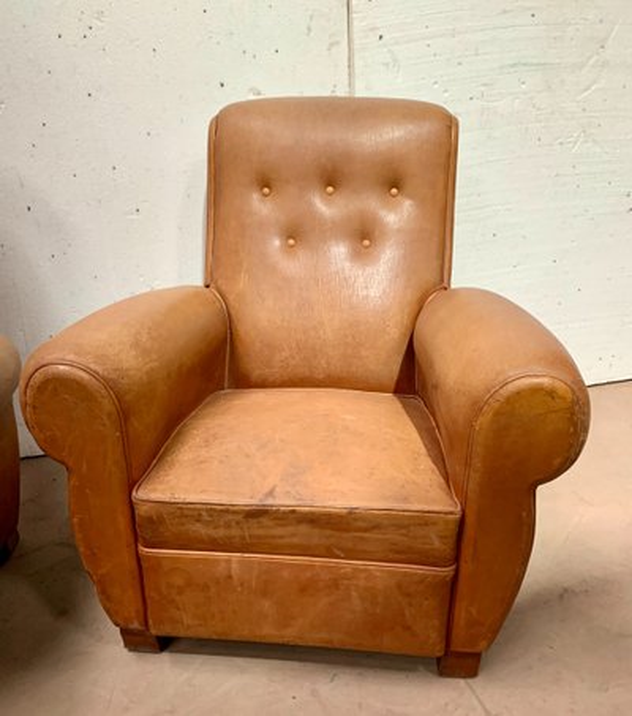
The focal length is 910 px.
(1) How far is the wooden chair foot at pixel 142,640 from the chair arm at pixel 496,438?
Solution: Estimated: 0.73m.
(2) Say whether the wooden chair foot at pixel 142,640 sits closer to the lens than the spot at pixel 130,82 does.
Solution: yes
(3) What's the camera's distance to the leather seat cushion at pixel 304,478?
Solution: I'd estimate 1.43m.
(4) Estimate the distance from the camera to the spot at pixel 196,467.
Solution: About 1.46m.
